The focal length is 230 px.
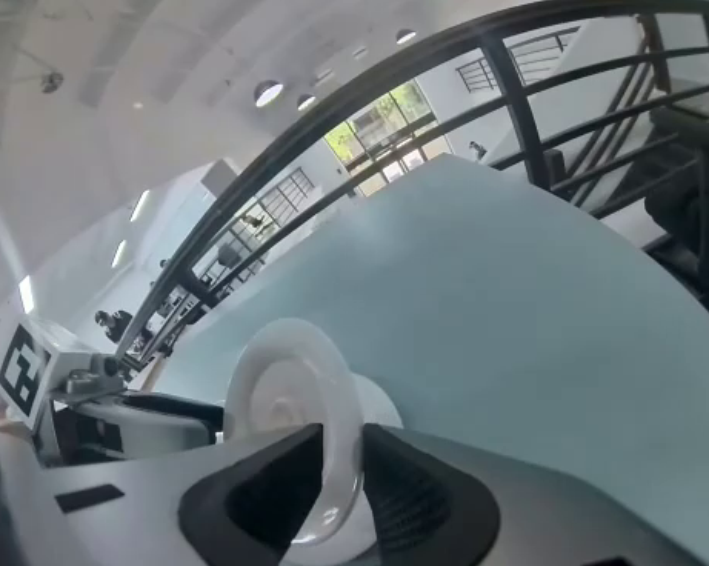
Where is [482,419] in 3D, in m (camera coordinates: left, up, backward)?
(-0.083, -0.084, -0.123)

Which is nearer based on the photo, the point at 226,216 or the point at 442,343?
the point at 442,343

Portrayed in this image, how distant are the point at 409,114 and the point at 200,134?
5.974 meters

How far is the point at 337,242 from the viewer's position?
1.576 feet

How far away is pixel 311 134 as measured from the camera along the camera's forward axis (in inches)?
23.40

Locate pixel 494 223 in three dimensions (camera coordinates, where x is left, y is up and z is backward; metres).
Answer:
(-0.162, 0.071, -0.249)

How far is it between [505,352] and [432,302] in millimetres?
88

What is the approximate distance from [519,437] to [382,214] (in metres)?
0.415

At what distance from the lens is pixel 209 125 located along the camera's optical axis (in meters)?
4.258

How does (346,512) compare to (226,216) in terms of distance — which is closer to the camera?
(346,512)

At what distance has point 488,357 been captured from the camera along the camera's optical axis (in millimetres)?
151

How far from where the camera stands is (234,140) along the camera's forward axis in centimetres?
508.1

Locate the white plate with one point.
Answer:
(285, 380)

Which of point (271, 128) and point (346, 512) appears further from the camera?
point (271, 128)

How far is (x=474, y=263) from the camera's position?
0.226 m

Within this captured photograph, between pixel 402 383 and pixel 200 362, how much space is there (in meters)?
0.547

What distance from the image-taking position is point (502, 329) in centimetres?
15.9

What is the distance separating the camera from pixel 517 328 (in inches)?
6.01
